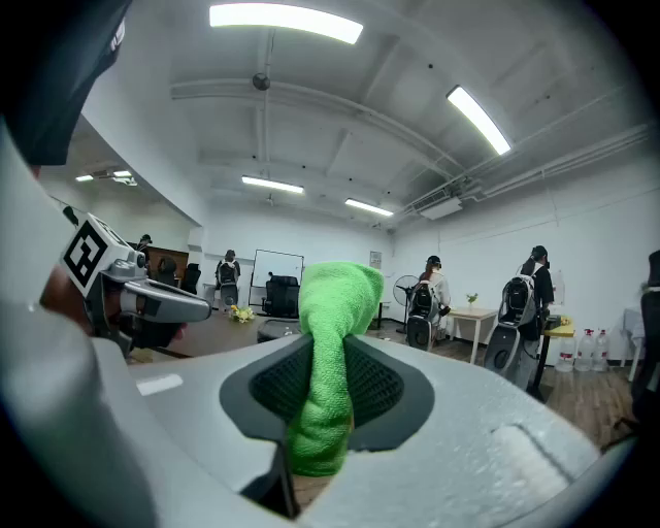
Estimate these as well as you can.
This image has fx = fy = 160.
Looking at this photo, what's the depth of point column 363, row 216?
roughly 451cm

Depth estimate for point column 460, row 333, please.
roughly 246cm

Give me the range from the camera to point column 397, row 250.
roughly 484cm

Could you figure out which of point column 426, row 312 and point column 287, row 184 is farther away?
point column 287, row 184

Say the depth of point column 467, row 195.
roughly 230cm

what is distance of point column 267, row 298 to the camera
roughly 328cm

